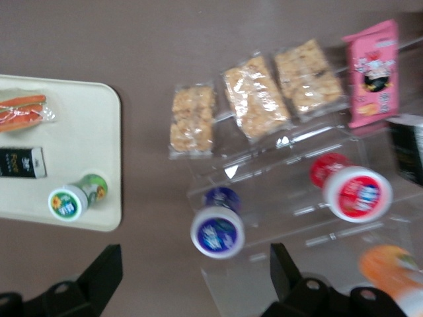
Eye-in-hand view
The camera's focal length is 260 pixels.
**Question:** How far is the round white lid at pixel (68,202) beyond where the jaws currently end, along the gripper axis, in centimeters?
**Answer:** approximately 23.2 cm

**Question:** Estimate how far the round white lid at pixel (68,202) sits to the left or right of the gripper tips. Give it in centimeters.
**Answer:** left: 21.8 cm

